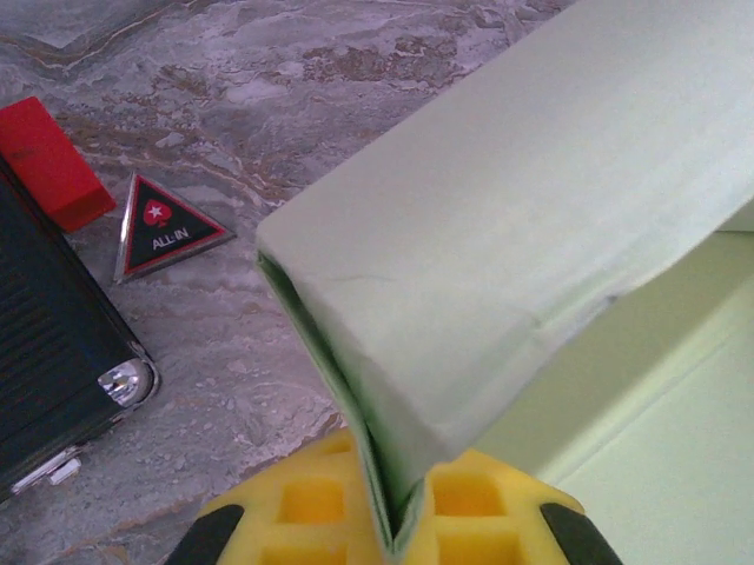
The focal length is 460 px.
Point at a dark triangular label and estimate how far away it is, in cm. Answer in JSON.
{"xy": [163, 230], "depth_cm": 26.0}
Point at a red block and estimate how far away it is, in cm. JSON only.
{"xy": [38, 150], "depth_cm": 23.1}
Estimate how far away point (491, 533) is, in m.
0.06
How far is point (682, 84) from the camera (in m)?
0.06
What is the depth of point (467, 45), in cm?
35.2
